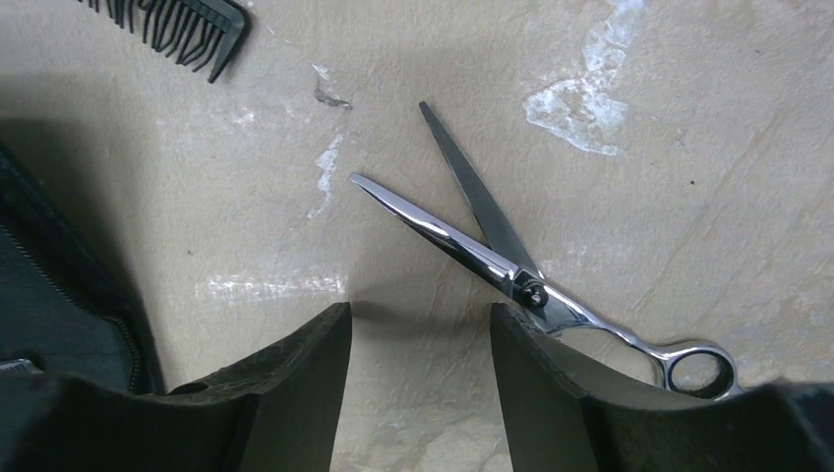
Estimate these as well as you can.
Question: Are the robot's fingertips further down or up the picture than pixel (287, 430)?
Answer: Up.

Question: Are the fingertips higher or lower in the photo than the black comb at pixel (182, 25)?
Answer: Lower.

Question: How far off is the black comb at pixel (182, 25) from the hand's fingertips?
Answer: 0.119 metres.

